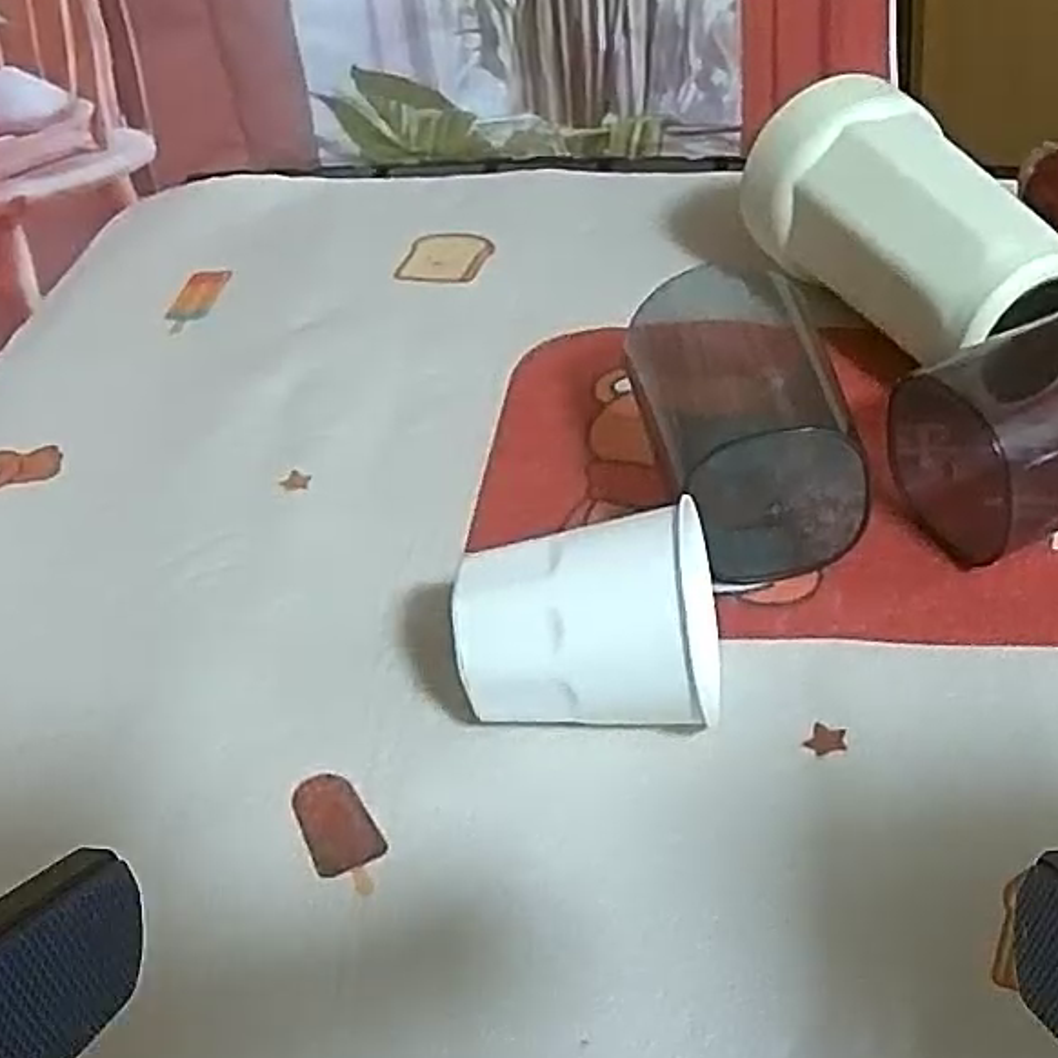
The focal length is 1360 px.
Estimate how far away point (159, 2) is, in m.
0.747
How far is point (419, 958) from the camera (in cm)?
32.3
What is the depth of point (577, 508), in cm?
44.8
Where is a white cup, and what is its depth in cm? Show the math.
Pixel: (589, 626)
Edges: (575, 529), (594, 724)
Size in the image = √((594 − 575)² + (724 − 529)²) = 196 px
True size ≈ 5.2 cm
Depth = focal length × true size ÷ size in the image = 1360 × 5.2 ÷ 196 = 36.1 cm
